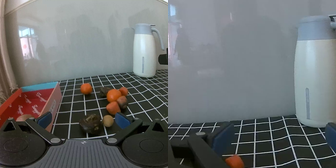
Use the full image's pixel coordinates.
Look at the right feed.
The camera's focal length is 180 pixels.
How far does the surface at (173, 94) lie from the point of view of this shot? 0.548 m
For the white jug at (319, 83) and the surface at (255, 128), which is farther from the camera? the surface at (255, 128)
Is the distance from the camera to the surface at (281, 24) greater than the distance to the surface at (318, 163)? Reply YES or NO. YES
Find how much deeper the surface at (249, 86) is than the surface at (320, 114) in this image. 0.134 m
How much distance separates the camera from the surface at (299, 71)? 0.411 m
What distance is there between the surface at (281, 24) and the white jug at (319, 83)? 0.210 m
